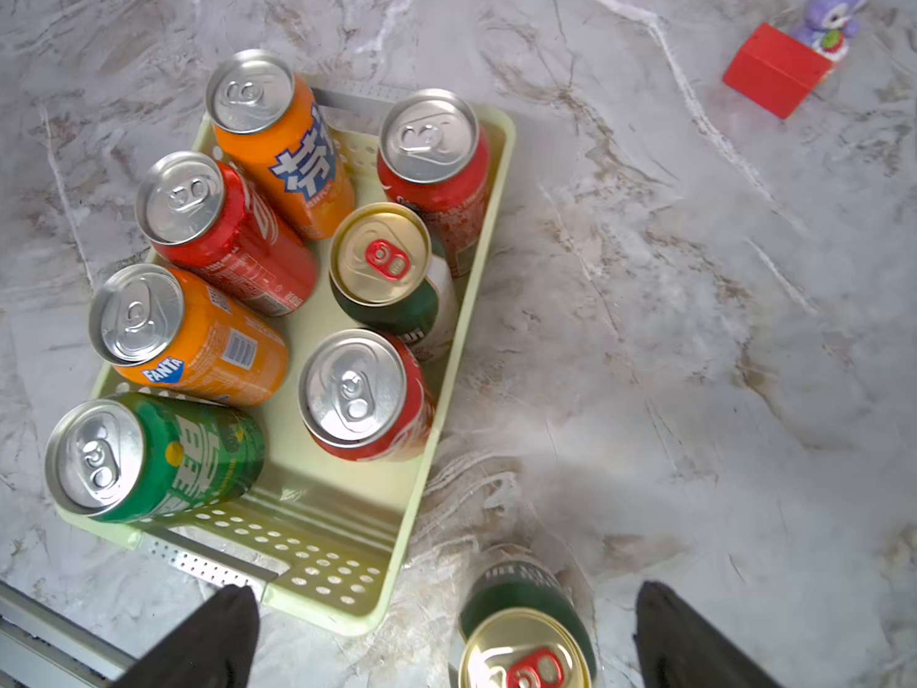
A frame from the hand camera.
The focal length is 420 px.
Query: Which way should the red can at (213, 227) slide to reach the nearer side edge of the photo, left or right?
Result: left
Query: With pixel columns counted from the left edge, is the centre column minus the small red block at (774, 70)'s column negative or positive?
Result: negative
Query: Would the red can at (213, 227) be cut away before the middle if you cropped the photo bit by bit from its left side?
Result: yes
Query: Which is horizontally closer to the image's right edge, the dark green aluminium drink can at (147, 457) or the small red block at (774, 70)?
Result: the small red block
Query: Suppose the image is rotated 180 degrees. Which of the red can at (213, 227) or the dark green aluminium drink can at (147, 457) would end up nearer the top edge?
Result: the dark green aluminium drink can
Query: When a scanner sweeps this picture from top to bottom, does it reach the small red block at (774, 70) later than the red can at (213, 227)?
Result: no
